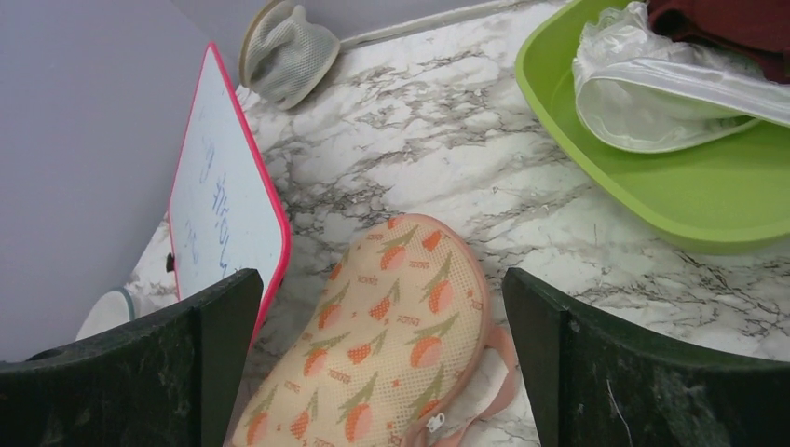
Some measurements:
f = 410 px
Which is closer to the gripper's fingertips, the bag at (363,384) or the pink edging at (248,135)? The bag
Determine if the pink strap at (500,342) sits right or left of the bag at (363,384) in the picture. Right
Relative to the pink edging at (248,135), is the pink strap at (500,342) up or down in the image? Down
